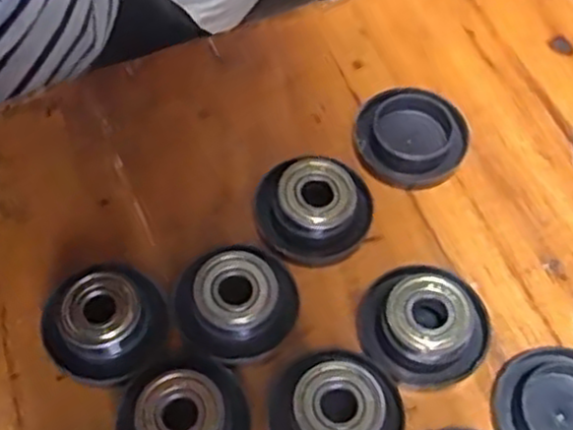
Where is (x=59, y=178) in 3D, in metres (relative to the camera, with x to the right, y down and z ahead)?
(-0.068, -0.011, 0.215)

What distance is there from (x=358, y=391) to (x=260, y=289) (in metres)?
0.04

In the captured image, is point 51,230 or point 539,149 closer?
point 51,230

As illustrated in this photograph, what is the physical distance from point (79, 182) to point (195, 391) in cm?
7.8

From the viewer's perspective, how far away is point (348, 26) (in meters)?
0.25

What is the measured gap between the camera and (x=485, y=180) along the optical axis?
0.22 metres

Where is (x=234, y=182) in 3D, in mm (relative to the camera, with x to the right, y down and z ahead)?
(-16, -9, 218)

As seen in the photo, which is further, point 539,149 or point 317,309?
point 539,149

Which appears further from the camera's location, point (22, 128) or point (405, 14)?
point (405, 14)

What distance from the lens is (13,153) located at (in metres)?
0.22

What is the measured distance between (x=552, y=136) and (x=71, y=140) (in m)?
0.15

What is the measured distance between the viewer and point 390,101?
22.4 centimetres

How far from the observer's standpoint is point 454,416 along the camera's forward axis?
0.19 metres

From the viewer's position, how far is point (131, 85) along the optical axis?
0.768 ft

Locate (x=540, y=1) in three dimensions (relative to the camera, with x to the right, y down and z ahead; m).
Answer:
(0.084, -0.071, 0.258)

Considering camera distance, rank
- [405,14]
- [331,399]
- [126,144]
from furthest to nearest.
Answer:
[405,14], [126,144], [331,399]

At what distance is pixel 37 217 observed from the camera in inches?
8.16

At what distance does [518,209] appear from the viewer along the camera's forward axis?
21.7 centimetres

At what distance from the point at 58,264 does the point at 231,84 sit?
8.0cm

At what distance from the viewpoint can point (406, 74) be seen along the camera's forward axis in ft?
0.79

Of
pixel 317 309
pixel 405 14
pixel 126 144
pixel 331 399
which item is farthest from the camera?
pixel 405 14

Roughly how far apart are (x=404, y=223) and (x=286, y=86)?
0.06m

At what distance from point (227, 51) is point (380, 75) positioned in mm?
50
